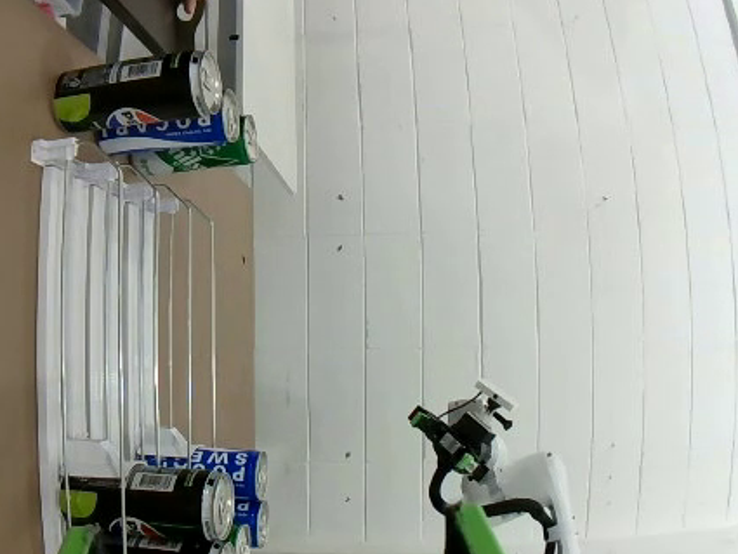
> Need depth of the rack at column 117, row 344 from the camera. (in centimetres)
57.3 cm, roughly.
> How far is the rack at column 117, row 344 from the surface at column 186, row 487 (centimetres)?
20.2 cm or so.
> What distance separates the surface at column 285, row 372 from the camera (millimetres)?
Roughly 2148 mm.
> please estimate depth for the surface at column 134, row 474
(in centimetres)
About 44.4 cm.
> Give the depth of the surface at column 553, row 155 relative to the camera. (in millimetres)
I'd say 2181 mm.
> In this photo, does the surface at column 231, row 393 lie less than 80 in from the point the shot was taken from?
yes
